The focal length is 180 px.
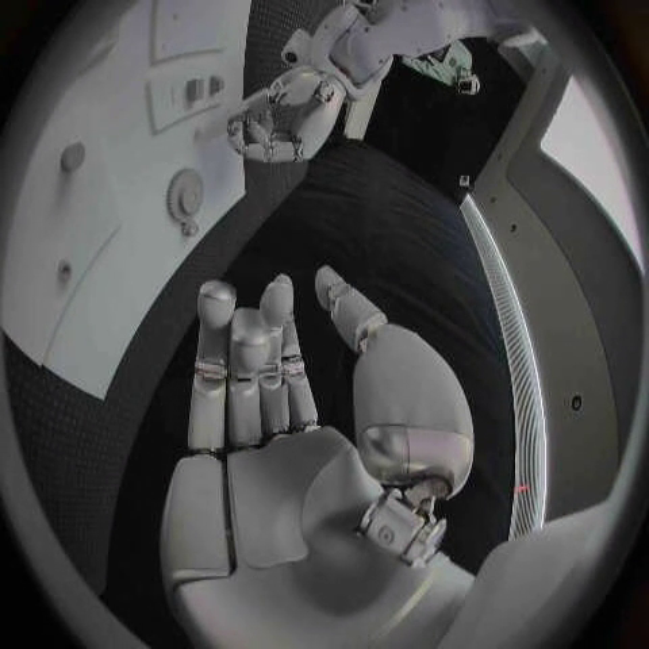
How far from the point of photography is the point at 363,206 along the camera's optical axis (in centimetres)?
129.0

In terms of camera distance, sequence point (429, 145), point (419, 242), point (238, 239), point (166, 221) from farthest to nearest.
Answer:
point (429, 145), point (419, 242), point (238, 239), point (166, 221)

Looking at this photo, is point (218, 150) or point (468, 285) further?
point (468, 285)

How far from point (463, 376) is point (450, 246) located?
45.01 inches

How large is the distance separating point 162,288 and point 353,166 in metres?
1.98

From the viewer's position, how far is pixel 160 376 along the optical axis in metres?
0.24

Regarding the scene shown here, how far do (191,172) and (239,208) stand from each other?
17.6 centimetres

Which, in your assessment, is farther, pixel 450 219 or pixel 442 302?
pixel 450 219

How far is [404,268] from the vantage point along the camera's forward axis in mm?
1088

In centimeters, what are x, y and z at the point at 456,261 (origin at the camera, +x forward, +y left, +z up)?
(134.6, -125.7, 45.0)

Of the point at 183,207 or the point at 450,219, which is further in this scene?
the point at 450,219

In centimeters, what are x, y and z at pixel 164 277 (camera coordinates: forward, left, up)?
(20.1, 22.7, 5.2)

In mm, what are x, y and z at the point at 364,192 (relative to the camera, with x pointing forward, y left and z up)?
(1405, -392, 917)

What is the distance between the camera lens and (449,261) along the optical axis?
4.283 feet

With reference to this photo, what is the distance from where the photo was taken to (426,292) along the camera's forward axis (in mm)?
1046

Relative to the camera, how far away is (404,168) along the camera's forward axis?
6.901 ft

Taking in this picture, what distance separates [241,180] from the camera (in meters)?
0.30

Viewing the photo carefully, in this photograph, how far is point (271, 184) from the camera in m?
0.43

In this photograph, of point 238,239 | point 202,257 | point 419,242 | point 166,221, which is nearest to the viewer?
point 166,221

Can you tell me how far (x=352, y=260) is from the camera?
973 millimetres

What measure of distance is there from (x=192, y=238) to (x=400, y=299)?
982 millimetres

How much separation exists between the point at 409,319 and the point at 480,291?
1070mm

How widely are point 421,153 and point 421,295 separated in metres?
2.17
